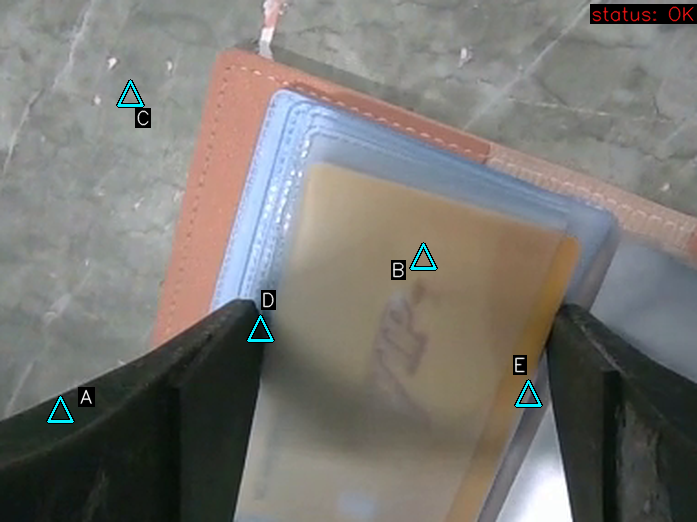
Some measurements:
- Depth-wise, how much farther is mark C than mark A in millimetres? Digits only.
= 60
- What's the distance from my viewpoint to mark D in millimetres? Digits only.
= 154
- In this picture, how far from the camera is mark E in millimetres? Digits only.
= 147
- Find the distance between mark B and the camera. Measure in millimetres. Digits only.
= 141
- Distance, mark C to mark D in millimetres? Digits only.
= 59
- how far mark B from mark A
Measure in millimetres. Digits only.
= 70
